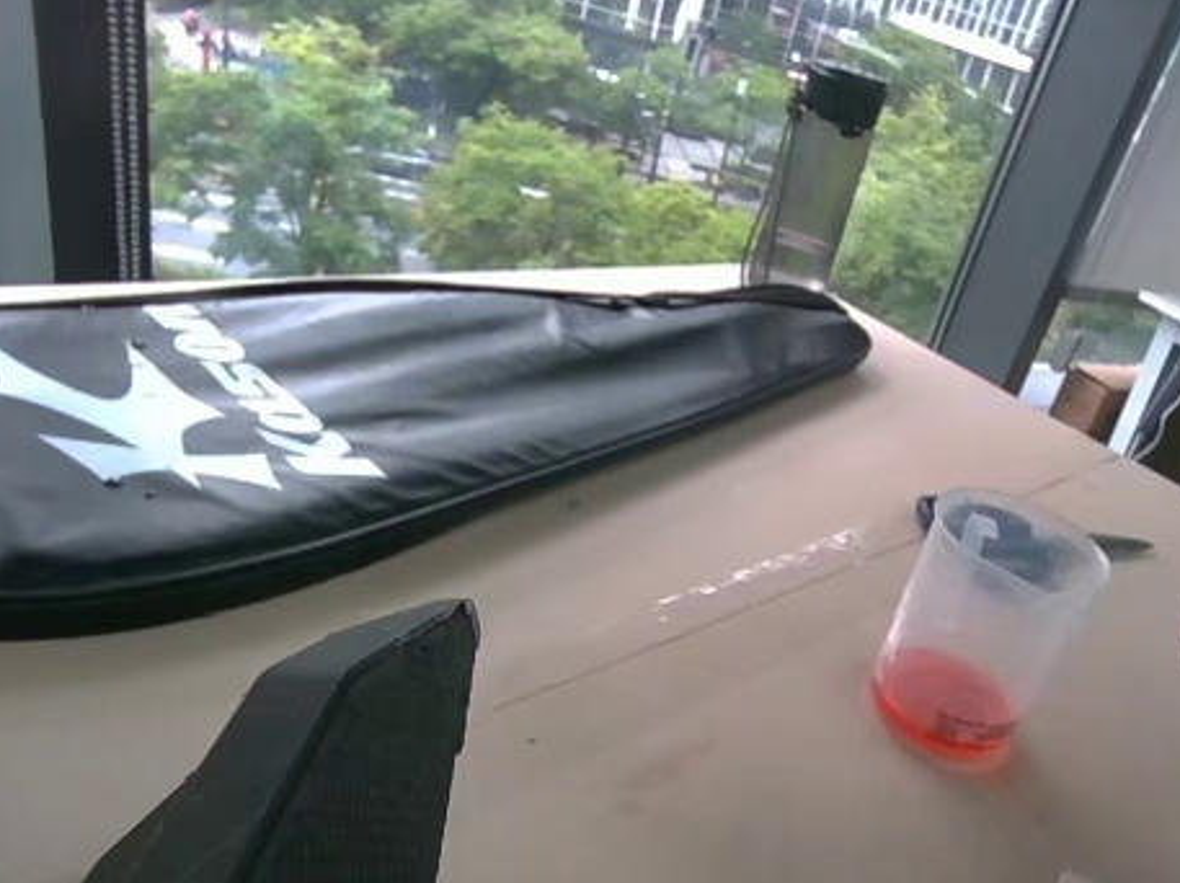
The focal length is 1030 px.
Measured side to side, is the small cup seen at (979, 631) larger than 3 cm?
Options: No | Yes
Yes
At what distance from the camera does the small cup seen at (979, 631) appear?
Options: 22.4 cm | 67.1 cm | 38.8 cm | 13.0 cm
38.8 cm
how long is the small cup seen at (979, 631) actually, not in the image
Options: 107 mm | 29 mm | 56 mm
107 mm
